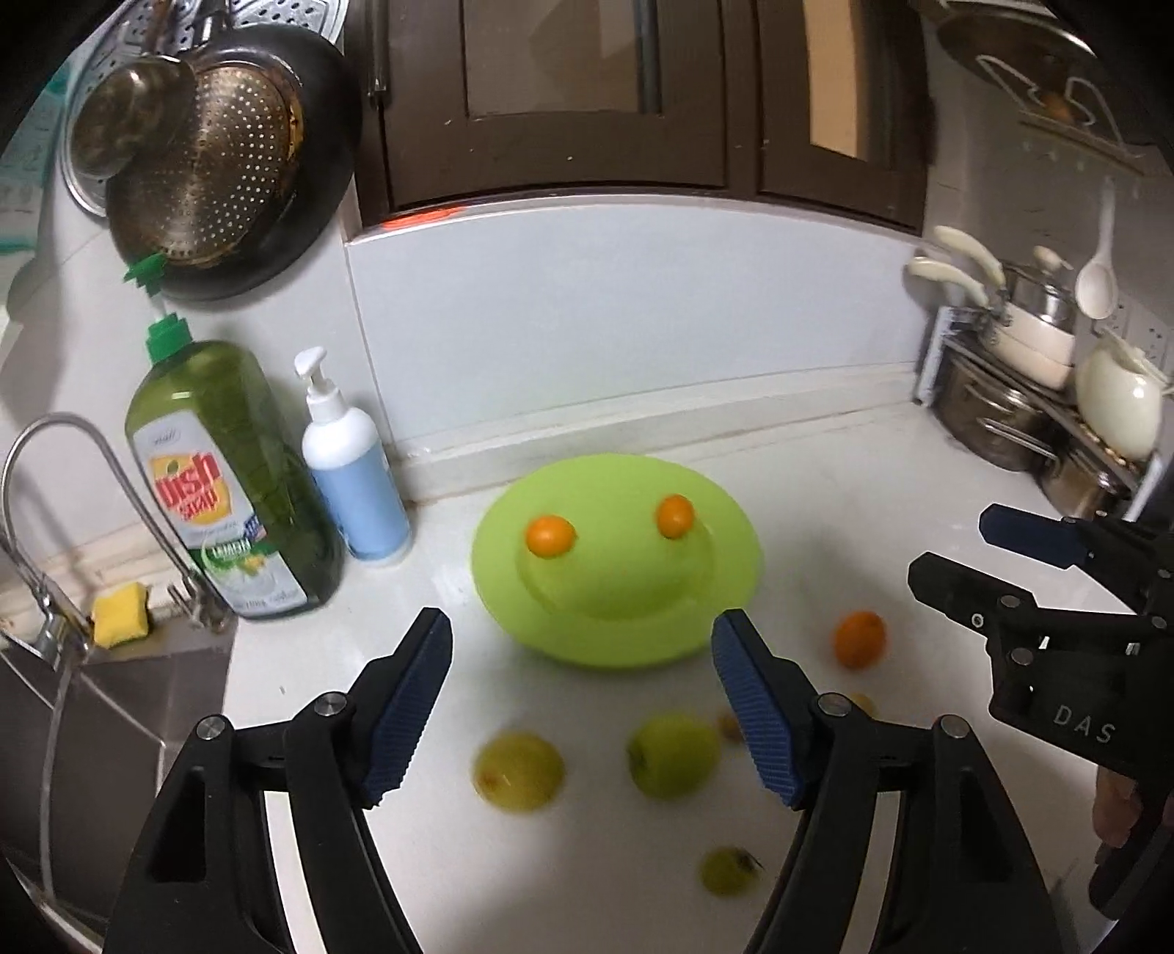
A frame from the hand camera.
The estimated width of the lime-green plate is 9 inches.
The distance between the lens and the green dish-soap bottle at <228, 470> is 9 inches.
The white pump bottle at <353, 470> appears at a camera distance of 11 inches.
